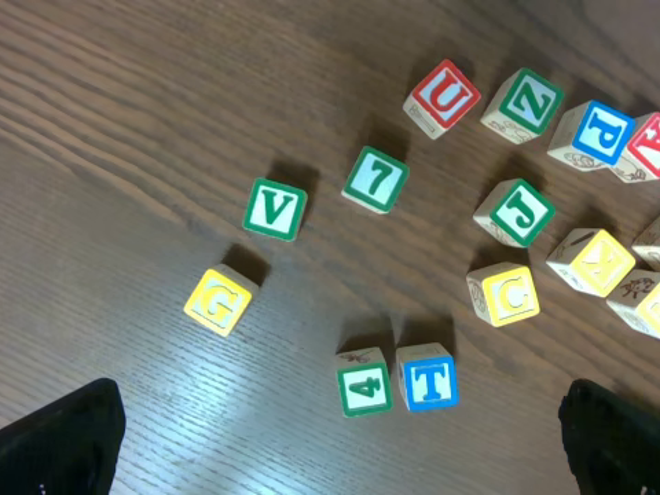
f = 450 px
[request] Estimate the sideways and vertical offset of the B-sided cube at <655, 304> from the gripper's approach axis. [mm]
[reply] Right by 190 mm; down by 75 mm
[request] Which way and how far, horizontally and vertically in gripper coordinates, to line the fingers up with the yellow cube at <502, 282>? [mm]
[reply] Right by 97 mm; down by 61 mm
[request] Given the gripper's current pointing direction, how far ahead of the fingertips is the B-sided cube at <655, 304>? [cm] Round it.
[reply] 15 cm
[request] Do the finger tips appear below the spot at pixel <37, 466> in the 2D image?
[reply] No
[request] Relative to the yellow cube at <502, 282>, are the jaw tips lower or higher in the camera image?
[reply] Lower
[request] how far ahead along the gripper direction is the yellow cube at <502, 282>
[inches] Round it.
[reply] 6 in
